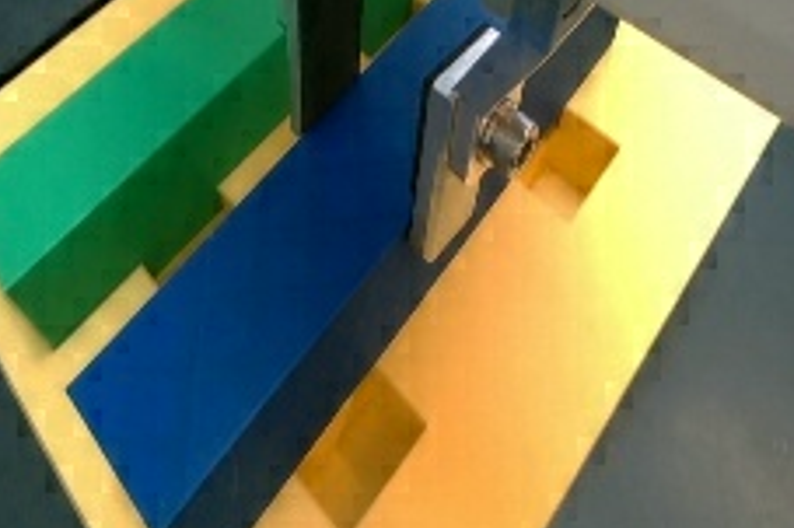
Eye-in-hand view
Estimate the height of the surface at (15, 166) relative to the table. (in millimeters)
Measured up from the table, the surface at (15, 166) is at 79 millimetres.
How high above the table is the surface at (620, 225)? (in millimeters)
Measured up from the table, the surface at (620, 225) is at 53 millimetres.
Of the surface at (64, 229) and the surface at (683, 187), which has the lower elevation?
Of the surface at (64, 229) and the surface at (683, 187), the surface at (683, 187) is lower.
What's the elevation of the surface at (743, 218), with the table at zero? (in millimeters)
The surface at (743, 218) is 0 millimetres above the table.
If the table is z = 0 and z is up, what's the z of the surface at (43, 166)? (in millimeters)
The surface at (43, 166) is 79 millimetres above the table.
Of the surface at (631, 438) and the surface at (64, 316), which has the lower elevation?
The one that's lower is the surface at (631, 438).
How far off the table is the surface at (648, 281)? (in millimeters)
Relative to the table, the height of the surface at (648, 281) is 53 millimetres.
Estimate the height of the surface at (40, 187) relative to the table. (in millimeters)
Relative to the table, the height of the surface at (40, 187) is 79 millimetres.
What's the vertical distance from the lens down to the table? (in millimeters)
The lens's height over the table is 201 millimetres.
